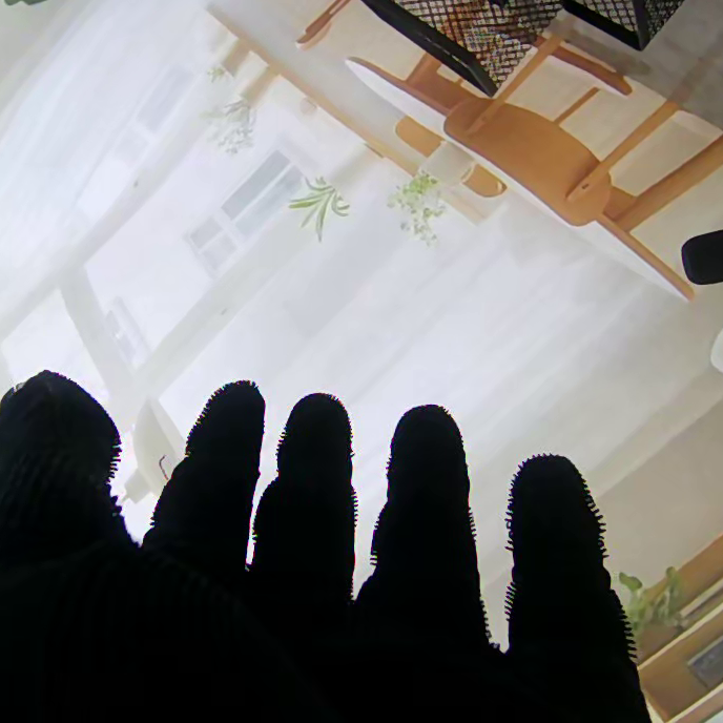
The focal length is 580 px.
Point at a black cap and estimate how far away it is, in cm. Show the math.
Location: (711, 251)
Endpoints: (709, 232), (720, 282)
Span in pixels = √((720 - 709)² + (282 - 232)²) = 51 px
True span ≈ 1.7 cm
Depth = focal length · true span / span in pixels = 580 · 1.7 / 51 = 19.3 cm
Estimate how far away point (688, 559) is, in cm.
39.8
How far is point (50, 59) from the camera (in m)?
0.853
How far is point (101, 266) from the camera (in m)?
0.753
